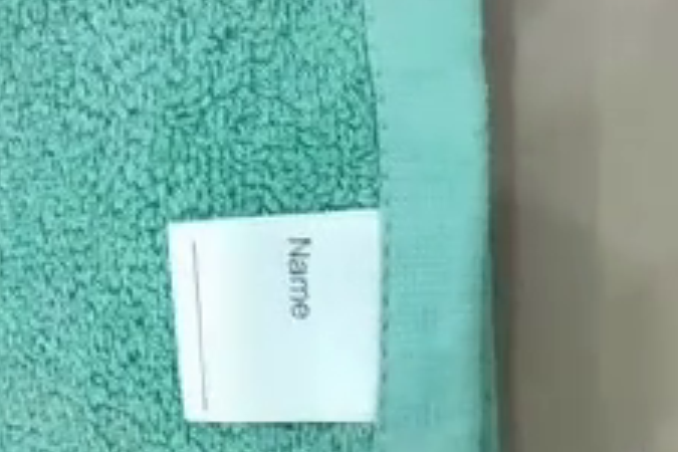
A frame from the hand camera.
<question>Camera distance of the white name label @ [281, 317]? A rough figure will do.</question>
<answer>17 cm</answer>
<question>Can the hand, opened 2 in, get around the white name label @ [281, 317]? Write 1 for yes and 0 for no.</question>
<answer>1</answer>
